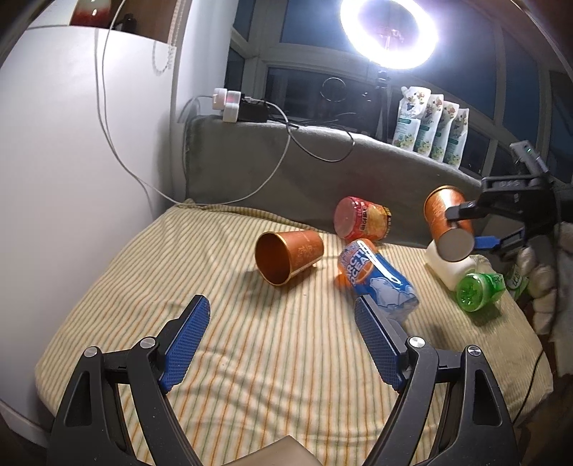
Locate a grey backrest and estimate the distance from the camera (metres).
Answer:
(322, 172), 0.438 metres

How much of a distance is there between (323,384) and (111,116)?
1.579ft

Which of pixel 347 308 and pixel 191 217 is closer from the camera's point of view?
pixel 347 308

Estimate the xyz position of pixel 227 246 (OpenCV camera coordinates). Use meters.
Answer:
(-0.090, 0.013, 0.357)

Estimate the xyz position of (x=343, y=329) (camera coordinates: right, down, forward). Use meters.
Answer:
(0.075, 0.110, 0.246)

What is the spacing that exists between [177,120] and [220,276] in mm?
401

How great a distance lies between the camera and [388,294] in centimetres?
22.9

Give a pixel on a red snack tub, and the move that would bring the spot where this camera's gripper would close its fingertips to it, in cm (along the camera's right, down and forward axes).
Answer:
(362,218), offset (14.5, -7.1, 25.2)

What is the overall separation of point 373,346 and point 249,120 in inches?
18.09

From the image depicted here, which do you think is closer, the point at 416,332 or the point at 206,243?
the point at 416,332

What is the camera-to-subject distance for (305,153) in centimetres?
42.3

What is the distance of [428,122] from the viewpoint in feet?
1.632

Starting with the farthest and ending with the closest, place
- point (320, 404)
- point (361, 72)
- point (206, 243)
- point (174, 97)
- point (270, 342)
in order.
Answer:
point (361, 72) → point (174, 97) → point (206, 243) → point (270, 342) → point (320, 404)

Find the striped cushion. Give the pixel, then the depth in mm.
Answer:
[250, 358], 199 mm

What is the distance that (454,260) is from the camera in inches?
8.23

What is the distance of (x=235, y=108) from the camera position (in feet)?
1.292

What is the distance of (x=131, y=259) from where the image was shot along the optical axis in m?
0.292

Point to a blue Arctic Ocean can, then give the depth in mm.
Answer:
[379,280], 247 mm

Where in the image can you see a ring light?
(388, 30)

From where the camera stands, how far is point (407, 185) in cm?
42.9

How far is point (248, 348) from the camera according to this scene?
0.683 ft

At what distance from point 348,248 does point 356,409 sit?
211 mm
